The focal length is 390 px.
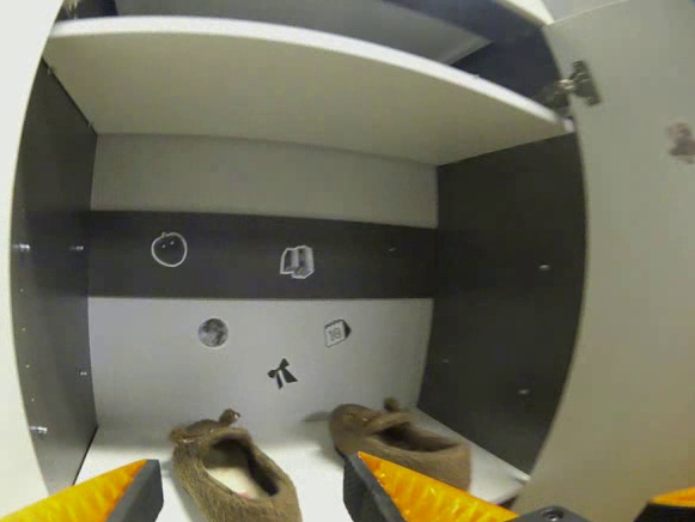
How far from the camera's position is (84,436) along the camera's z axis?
0.320 metres

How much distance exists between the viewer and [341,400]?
54.0cm

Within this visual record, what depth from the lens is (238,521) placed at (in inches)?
8.58

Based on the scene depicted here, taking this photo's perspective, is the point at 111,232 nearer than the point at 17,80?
No

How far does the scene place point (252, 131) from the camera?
444 mm

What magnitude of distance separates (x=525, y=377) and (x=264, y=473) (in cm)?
31.6

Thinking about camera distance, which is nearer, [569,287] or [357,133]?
[569,287]

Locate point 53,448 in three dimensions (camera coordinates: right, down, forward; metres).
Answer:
(-0.238, 0.183, 0.215)

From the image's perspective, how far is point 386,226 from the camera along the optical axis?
1.819 feet

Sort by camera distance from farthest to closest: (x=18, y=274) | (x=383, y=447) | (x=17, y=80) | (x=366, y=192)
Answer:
(x=366, y=192) > (x=383, y=447) > (x=18, y=274) > (x=17, y=80)

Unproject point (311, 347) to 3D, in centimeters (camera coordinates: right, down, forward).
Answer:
(-4.7, 13.6, 51.5)

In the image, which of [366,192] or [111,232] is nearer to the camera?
[111,232]

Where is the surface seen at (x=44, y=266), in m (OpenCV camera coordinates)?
(-0.243, 0.001, 0.240)

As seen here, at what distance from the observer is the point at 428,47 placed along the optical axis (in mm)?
485

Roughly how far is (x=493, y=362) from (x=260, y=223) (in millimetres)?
368

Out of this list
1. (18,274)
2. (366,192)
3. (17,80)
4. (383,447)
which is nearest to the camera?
(17,80)

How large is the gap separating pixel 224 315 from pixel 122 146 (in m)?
0.286

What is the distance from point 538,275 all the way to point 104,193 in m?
0.537

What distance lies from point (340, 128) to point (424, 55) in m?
0.240

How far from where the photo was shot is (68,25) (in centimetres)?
17.0

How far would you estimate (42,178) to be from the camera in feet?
0.727

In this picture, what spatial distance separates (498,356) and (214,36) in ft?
1.599

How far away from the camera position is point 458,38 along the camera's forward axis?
17.52 inches
